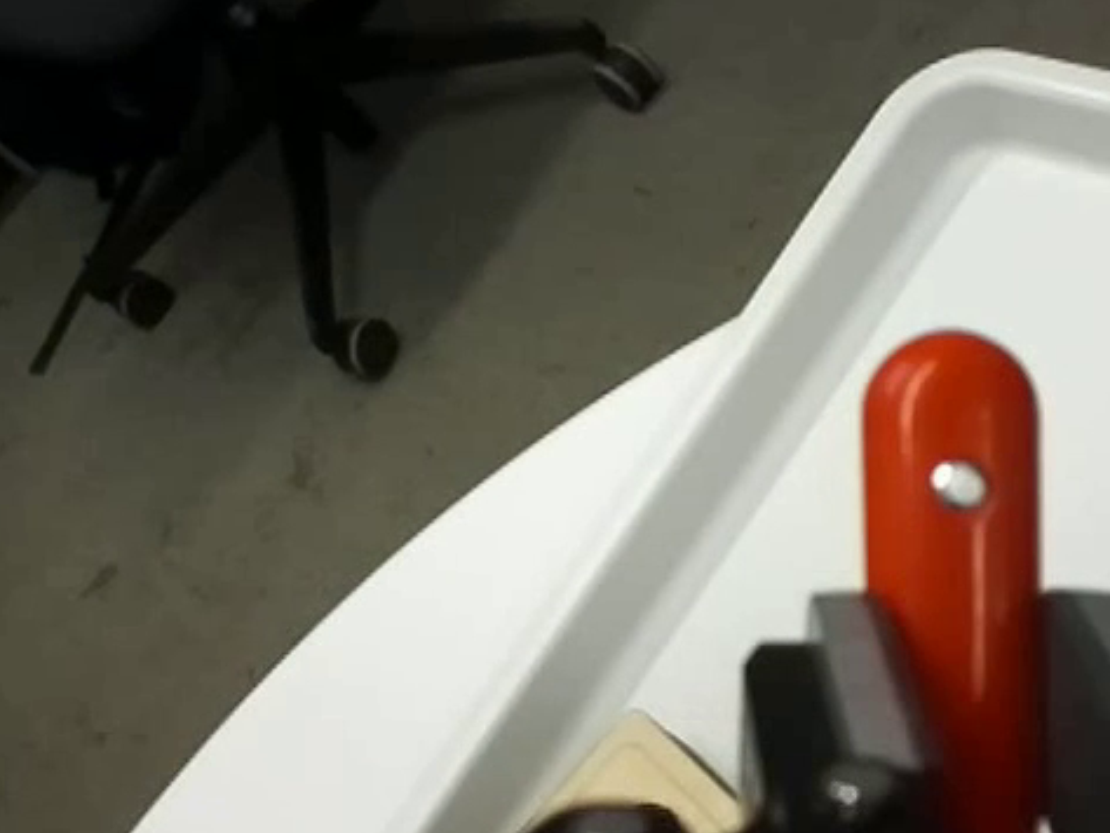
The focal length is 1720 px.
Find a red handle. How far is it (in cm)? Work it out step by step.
Location: (951, 411)
Edges: (894, 634), (1037, 631)
Span in the image = sqrt((1037 - 894)**2 + (634 - 631)**2) = 143 px
Physical span ~ 1.3 cm
Distance from the camera = focal length * physical span / span in the image = 1720 * 1.3 / 143 = 15.6 cm
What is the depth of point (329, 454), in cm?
199.8
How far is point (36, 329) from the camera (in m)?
2.464
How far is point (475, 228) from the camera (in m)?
2.083
